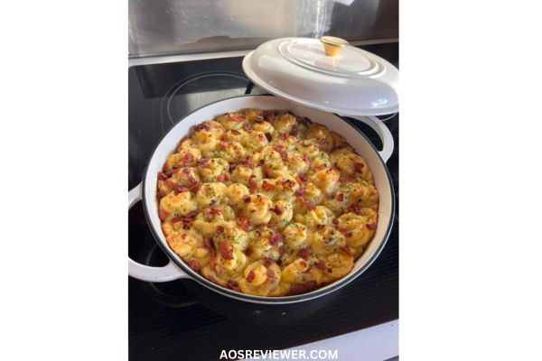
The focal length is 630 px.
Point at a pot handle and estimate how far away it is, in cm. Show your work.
Pixel: (149, 270)
Endpoints: (130, 189), (160, 282)
Apparent size = sqrt((160 - 130)^2 + (282 - 189)^2) = 98 px
True size ≈ 11.6 cm
Depth = focal length * true size / apparent size = 630 * 11.6 / 98 = 74.6 cm
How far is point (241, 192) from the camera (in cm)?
84.8
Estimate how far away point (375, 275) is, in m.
0.81
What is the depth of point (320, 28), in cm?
112.1
